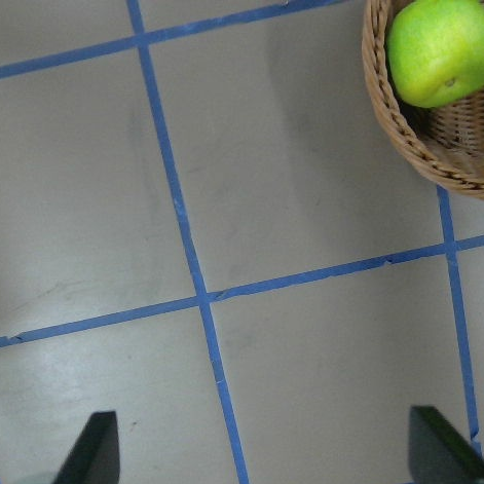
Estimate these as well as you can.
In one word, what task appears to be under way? Grasping
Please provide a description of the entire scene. A pale, flat surface is divided into large sections by a grid of blue lines. A woven basket containing a green, apple-like fruit is partly visible in the upper right corner. Dark gripper fingers appear at the lower left and lower right edges of the view.
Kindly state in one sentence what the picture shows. The picture shows a light surface marked with blue grid lines, with a green fruit in a wicker basket at the upper right and the dark tips of a gripper at the bottom.
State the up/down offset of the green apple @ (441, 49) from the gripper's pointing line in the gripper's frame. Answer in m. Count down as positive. -0.178
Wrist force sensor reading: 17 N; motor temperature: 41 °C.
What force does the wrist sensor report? 17 N
